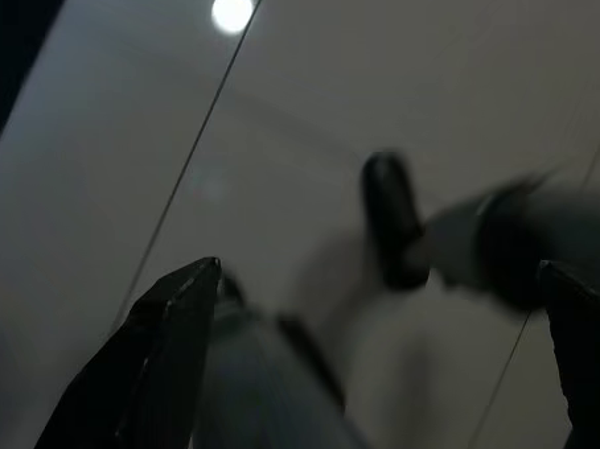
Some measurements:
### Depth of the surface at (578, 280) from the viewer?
Somewhere near 9.6 centimeters.

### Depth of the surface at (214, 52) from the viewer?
Somewhere near 60.4 centimeters.

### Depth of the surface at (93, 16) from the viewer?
Somewhere near 56.1 centimeters.

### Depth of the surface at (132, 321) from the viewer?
Somewhere near 8.7 centimeters.

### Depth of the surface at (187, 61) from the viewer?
Somewhere near 59.7 centimeters.

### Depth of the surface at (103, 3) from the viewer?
Somewhere near 56.2 centimeters.

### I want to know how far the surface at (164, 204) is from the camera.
61.4 centimeters, roughly.

